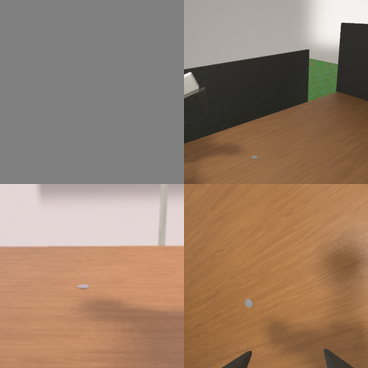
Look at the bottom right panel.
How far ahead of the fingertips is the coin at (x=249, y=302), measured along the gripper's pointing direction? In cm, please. 21.7
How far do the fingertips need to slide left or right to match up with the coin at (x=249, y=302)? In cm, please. left by 9.7
